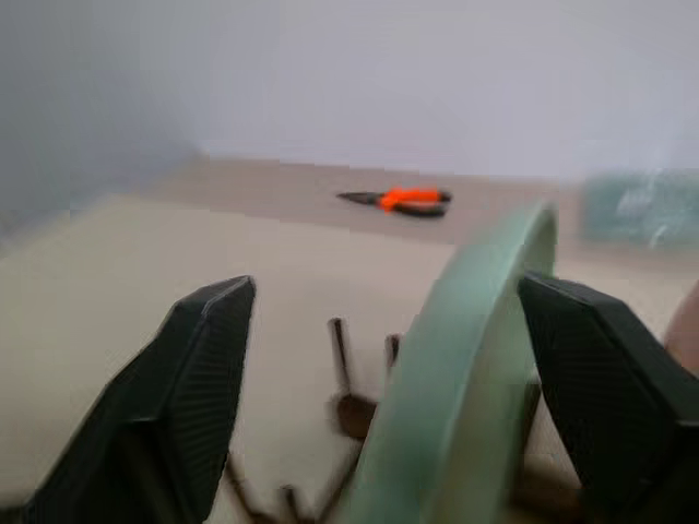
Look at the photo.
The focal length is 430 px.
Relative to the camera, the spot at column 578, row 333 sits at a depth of 7.4cm.
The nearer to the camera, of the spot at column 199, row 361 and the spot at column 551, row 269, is the spot at column 199, row 361.
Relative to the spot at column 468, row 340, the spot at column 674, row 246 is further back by 28.8cm.
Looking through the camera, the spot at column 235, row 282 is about 9.4cm away.
